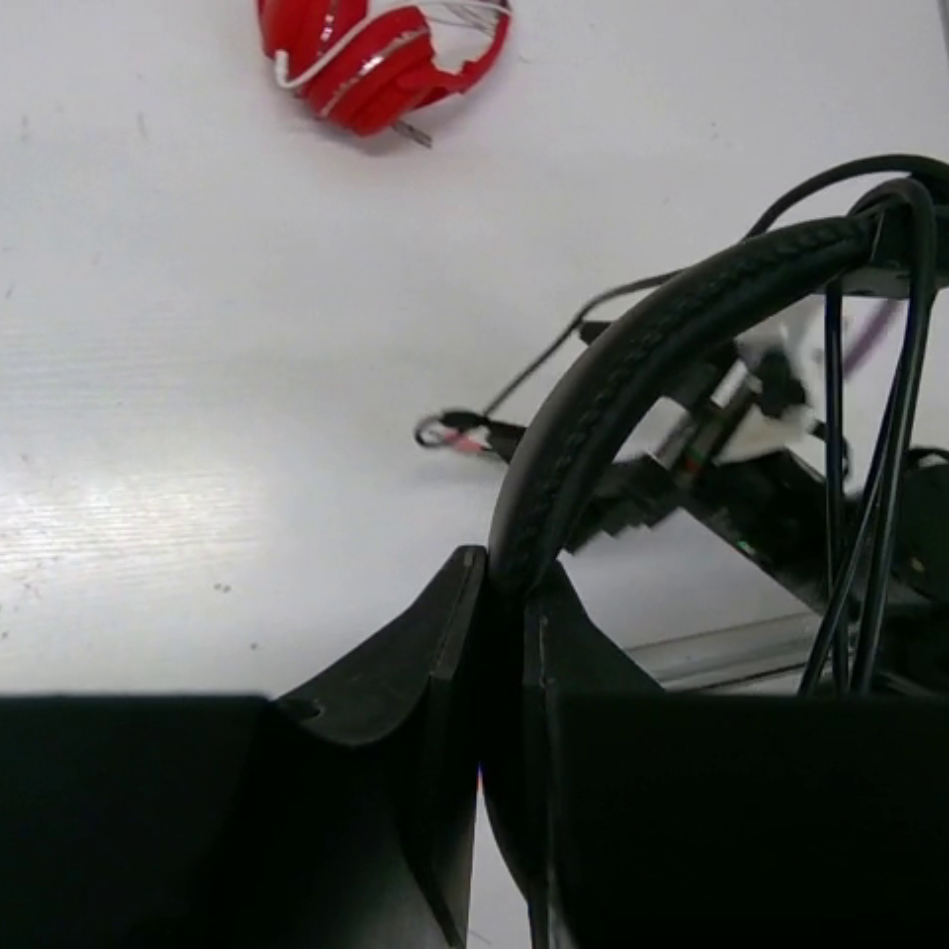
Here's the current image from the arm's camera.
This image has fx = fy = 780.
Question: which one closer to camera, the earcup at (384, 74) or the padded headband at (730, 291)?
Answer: That would be the padded headband.

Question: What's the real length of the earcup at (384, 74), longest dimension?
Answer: Looks like 8.2 centimeters.

